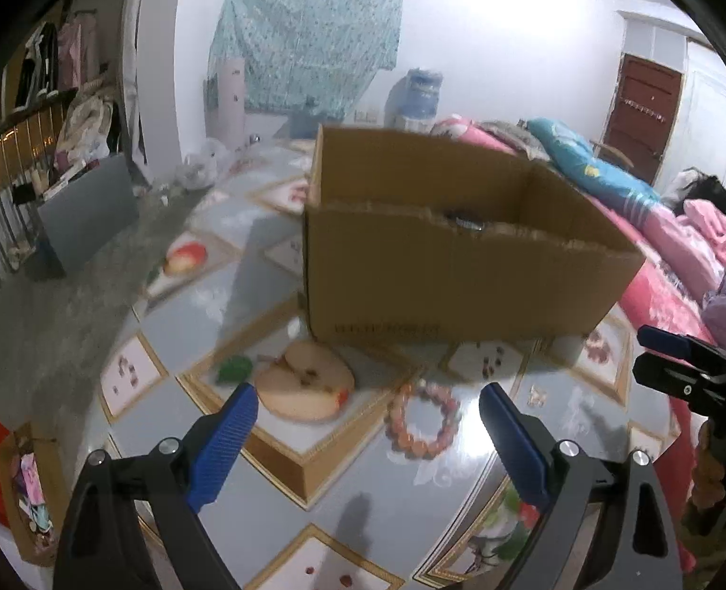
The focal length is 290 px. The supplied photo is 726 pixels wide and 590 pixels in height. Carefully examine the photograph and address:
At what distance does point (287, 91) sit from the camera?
65.67 inches

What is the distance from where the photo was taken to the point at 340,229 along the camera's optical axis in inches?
5.61

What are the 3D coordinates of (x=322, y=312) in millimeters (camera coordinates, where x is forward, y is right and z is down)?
(187, -26, 11)

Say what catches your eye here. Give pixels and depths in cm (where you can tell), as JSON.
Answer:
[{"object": "water dispenser", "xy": [415, 102]}, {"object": "open cardboard box", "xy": [460, 284], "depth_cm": 17.7}, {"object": "pink bead bracelet", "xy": [424, 424]}, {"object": "grey panel", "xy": [88, 206]}]

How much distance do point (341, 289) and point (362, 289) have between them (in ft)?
0.04

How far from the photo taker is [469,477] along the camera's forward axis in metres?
0.15

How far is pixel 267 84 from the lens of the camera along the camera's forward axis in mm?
1598

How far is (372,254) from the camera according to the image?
0.15 metres

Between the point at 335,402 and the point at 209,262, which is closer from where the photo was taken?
the point at 335,402

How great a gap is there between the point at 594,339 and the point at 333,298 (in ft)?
0.94

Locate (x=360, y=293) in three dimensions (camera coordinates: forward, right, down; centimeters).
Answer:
(17.7, -0.1, -0.1)

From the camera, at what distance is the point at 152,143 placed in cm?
126.5

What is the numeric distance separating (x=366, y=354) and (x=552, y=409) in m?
0.16

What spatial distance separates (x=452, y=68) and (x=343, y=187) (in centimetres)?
212.4

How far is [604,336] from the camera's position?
0.25 metres

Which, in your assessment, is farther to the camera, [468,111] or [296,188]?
[468,111]

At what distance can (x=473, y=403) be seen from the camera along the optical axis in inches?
7.42

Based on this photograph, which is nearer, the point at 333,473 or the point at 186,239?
the point at 333,473
